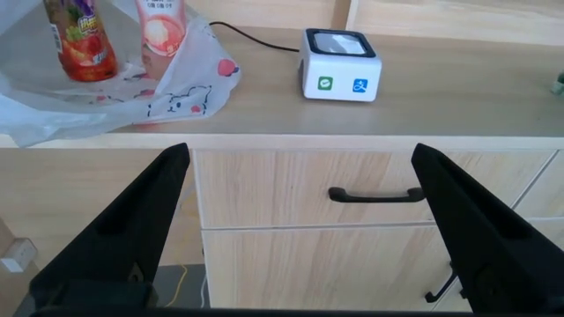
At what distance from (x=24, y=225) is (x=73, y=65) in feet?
3.17

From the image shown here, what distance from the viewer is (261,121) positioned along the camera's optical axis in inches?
12.98

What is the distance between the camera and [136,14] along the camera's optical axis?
0.41 metres

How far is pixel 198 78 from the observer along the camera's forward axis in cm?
33.3

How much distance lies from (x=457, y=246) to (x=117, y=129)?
0.994 feet

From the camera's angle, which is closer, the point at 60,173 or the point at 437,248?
the point at 437,248

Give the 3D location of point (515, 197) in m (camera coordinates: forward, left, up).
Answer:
(0.422, -0.347, -0.047)

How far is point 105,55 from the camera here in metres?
0.38

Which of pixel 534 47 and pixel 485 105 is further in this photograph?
pixel 534 47

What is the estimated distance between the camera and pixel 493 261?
80 mm

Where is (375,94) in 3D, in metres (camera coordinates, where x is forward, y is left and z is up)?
(0.420, -0.140, 0.102)

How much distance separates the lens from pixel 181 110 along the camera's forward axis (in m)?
0.31

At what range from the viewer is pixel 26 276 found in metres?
1.07

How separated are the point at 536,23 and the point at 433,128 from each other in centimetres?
74.0

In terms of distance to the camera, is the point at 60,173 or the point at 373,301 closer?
the point at 373,301

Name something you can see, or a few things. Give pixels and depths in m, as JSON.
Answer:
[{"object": "black handle", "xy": [375, 199], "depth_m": 0.367}]

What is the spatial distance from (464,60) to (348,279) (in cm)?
52.1

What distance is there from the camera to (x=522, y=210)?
44.2 cm
